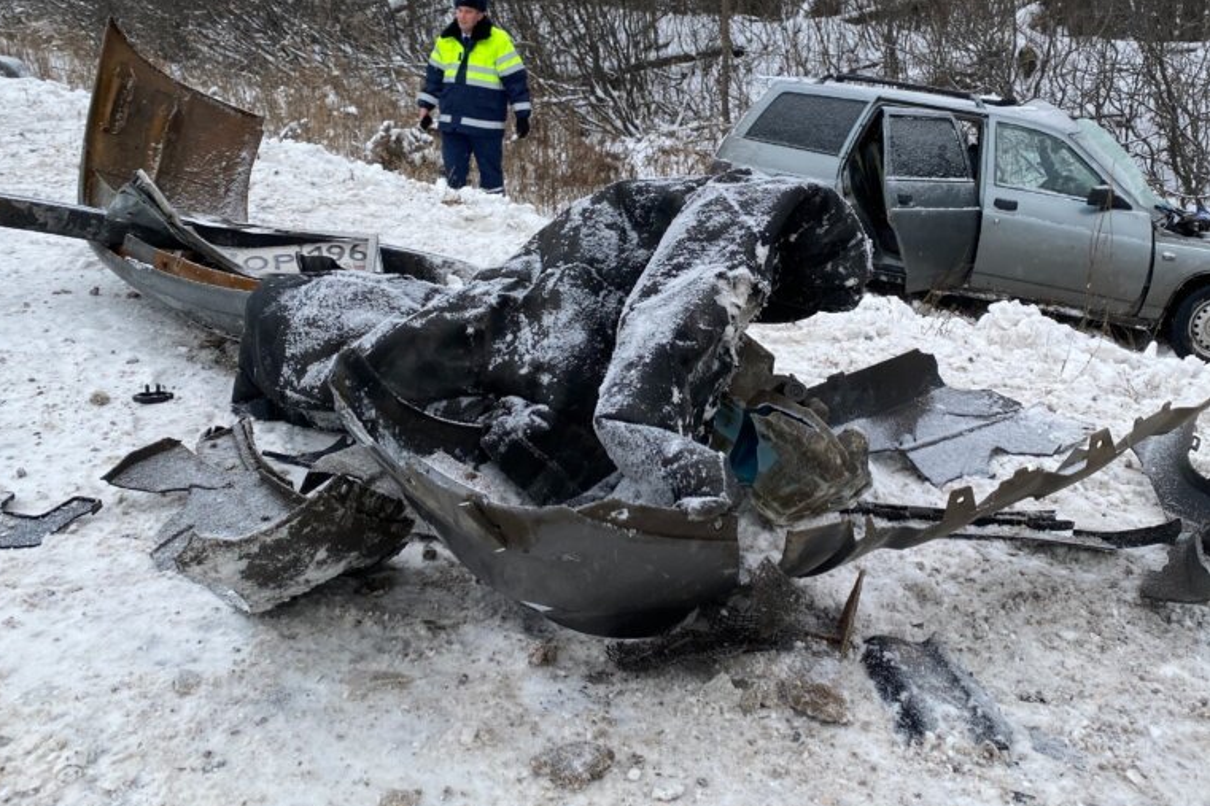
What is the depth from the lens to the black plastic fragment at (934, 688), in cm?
239.3
